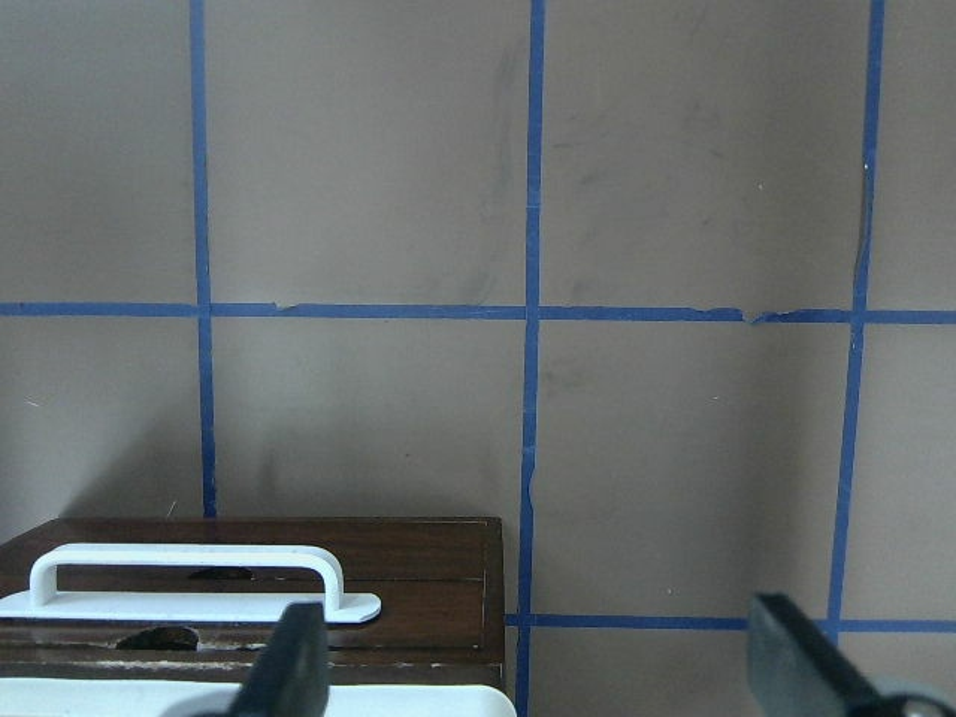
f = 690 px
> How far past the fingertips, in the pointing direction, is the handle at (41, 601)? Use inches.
8.1 in.
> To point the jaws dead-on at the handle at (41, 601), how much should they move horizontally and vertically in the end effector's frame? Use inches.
9.9 in left and 3.7 in down.
